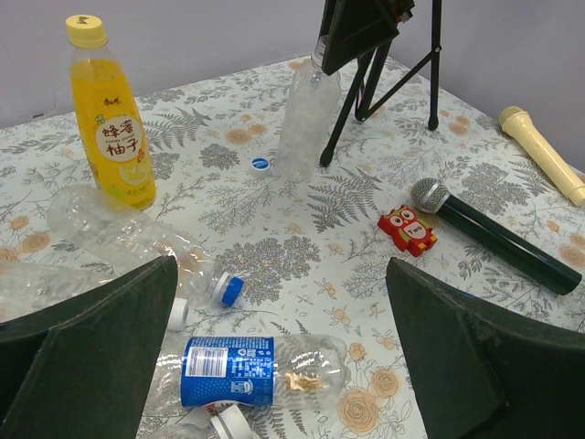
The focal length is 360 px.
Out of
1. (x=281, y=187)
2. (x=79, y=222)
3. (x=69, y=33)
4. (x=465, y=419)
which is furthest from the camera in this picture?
(x=281, y=187)

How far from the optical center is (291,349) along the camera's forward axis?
1.046 ft

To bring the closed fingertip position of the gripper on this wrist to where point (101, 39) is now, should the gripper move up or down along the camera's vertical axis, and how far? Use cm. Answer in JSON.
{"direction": "up", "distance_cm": 18.2}

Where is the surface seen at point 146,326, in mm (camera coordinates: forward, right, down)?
(118, -46, 34)

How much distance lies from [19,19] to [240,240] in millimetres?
413

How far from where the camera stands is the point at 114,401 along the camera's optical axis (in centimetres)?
9.7

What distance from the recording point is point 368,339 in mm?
386

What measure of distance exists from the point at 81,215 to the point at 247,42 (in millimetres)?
481

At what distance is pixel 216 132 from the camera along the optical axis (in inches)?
23.04

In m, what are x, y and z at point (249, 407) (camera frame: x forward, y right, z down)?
(0.327, -0.033, 0.169)

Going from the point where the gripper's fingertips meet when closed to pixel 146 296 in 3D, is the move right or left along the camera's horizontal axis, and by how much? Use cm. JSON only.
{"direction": "left", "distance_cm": 4.4}

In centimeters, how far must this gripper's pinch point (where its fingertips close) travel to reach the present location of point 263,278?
27.4

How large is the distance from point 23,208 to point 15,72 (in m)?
0.211

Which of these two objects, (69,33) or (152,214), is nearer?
(69,33)

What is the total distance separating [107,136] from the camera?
36.6cm

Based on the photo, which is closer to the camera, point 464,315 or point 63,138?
point 464,315

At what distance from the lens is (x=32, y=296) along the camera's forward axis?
0.365m

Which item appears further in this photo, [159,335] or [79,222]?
[79,222]

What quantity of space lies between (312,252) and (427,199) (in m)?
0.181

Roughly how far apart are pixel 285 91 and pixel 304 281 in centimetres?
42.5

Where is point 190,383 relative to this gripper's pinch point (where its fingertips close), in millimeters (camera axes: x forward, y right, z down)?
(140, -76, 113)

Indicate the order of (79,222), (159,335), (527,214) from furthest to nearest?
(527,214) > (79,222) > (159,335)

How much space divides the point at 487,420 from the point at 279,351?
252mm

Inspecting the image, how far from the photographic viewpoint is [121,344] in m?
0.101

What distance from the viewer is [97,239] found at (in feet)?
1.378

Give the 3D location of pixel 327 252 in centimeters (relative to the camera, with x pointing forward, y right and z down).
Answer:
(45.6, 5.4, 3.8)

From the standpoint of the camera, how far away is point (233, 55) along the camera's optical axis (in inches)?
27.97
